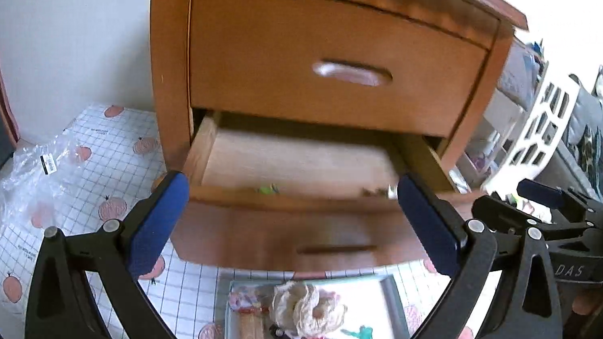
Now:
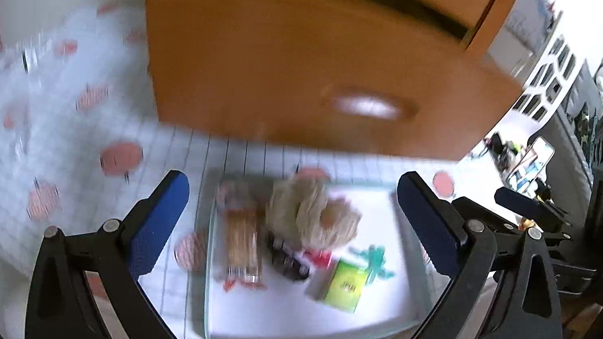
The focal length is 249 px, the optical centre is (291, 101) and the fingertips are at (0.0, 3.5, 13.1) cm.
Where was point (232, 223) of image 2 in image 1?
[243, 319]
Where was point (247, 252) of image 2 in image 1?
out of view
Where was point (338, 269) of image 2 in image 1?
out of view
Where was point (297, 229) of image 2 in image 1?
[294, 322]
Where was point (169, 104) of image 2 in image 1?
[181, 242]
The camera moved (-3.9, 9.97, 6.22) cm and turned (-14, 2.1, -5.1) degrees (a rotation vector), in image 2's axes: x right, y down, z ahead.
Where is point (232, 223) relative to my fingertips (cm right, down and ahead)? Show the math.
Match in image 1: (243, 319)
Lens distortion: too large to triangulate
Estimated depth ≈ 27.0 cm
Right of the camera ≈ -7.2 cm
Down from the camera ≈ 14.9 cm
From the fingertips = (right, down, depth) - fingertips = (-7.2, 14.9, 27.0) - (0.0, 3.5, 13.1) = (-7.2, 11.4, 13.9) cm
Between the fingers? no
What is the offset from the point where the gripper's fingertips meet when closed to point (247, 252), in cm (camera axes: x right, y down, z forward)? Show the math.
Match in image 1: out of view, so can't triangulate
Estimated depth ≈ 24.8 cm
Right of the camera ≈ -5.2 cm
Down from the camera ≈ 17.7 cm
From the fingertips = (right, down, depth) - fingertips = (-5.2, 17.7, 24.8) - (0.0, 3.5, 13.1) = (-5.2, 14.2, 11.7) cm
Between the fingers? no
